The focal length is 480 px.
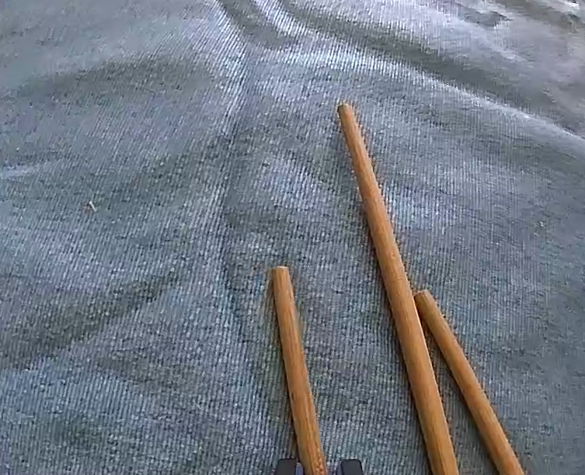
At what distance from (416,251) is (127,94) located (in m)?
0.113

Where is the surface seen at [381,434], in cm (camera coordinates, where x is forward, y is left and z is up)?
(12.3, -2.5, -5.4)

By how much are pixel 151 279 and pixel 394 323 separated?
72 mm

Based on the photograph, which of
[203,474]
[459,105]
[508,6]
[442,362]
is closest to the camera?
[203,474]

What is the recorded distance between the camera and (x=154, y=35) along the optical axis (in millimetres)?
174

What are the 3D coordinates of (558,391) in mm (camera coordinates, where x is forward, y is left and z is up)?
(135, -89, -47)

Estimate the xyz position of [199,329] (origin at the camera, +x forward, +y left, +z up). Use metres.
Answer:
(0.129, 0.026, -0.025)

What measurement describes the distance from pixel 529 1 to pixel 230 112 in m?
0.191

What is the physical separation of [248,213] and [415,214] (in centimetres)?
5.4

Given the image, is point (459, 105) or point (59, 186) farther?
point (459, 105)

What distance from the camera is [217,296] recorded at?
5.28 inches

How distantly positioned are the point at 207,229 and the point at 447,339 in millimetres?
78

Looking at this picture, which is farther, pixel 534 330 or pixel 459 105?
pixel 459 105

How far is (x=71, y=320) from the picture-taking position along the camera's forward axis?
12.5 centimetres

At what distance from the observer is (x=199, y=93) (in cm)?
16.3

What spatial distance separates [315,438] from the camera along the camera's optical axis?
0.119 metres

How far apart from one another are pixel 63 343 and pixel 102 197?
4.7 centimetres

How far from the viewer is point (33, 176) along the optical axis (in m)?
0.143

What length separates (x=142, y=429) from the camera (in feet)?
0.380

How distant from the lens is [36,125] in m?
0.152

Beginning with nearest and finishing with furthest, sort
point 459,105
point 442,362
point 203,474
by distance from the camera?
point 203,474 → point 442,362 → point 459,105

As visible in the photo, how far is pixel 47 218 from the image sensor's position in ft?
0.452

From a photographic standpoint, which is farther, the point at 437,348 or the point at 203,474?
the point at 437,348
